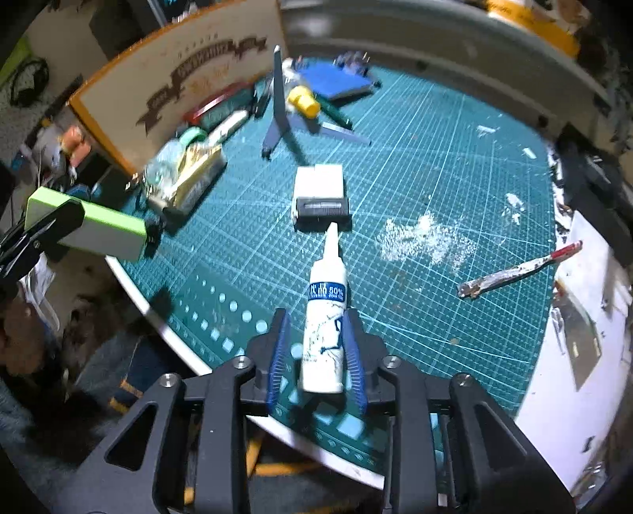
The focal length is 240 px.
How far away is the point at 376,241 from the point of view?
0.563 feet

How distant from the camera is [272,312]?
0.523 feet

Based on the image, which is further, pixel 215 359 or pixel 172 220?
pixel 172 220

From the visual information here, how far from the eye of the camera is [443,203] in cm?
17.8

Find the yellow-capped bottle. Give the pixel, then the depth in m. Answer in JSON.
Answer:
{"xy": [302, 101], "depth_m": 0.214}

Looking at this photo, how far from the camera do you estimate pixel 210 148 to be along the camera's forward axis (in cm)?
21.0

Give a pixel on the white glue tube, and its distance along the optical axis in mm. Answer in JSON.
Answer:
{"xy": [325, 324], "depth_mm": 130}

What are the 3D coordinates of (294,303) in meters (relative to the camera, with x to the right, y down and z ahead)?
(-0.014, 0.032, 0.160)

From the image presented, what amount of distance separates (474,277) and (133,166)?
0.37 m

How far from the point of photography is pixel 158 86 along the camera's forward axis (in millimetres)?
194

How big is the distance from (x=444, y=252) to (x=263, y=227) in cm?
13.9

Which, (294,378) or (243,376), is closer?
(243,376)

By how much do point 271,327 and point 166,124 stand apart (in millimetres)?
292

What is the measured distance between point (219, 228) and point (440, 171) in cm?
20.2

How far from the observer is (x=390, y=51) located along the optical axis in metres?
0.29

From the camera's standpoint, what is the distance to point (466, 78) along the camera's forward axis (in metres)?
0.26

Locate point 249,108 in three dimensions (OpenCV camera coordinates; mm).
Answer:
(-83, -184, 261)

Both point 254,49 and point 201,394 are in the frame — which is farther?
point 254,49

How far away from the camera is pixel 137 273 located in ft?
0.62
